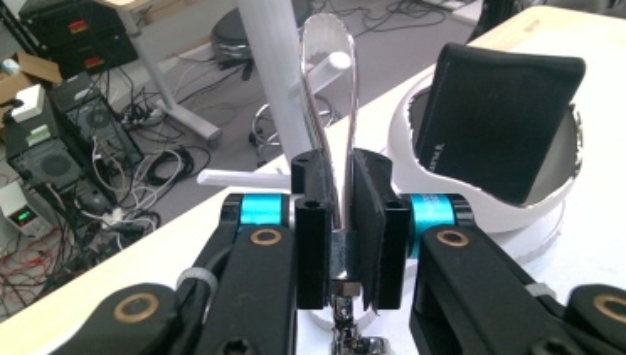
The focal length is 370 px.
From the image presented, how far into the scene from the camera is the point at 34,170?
1177mm

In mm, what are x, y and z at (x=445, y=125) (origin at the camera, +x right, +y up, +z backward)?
(92, 36, -256)

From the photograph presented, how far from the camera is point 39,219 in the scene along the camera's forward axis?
1301 mm

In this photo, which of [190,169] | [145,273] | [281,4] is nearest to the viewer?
[281,4]

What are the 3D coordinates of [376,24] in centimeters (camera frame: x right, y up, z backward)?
(36.2, 88.1, -210.6)

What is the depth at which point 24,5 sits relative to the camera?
210.8 cm

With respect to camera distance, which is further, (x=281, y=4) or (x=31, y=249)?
(x=31, y=249)

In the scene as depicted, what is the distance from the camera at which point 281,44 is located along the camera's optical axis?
0.137 m

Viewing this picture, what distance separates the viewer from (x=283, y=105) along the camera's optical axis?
6.10 inches

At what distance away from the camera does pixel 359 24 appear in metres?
2.146

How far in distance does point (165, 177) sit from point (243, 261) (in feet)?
4.927

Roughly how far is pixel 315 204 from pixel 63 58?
2.738 metres

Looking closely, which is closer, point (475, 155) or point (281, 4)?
point (281, 4)

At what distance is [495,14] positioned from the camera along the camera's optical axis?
1190 millimetres

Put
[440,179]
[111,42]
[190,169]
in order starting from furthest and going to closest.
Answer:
[111,42]
[190,169]
[440,179]

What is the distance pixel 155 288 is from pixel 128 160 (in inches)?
64.05

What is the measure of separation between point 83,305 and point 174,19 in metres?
2.040

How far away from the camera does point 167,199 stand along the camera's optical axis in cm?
137.0

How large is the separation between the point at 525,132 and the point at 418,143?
0.074 m

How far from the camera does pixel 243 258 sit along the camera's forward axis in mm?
67

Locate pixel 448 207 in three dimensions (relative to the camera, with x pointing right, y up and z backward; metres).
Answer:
(0.031, -0.007, -0.085)

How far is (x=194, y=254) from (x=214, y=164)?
1152 millimetres

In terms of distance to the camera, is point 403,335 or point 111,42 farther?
point 111,42
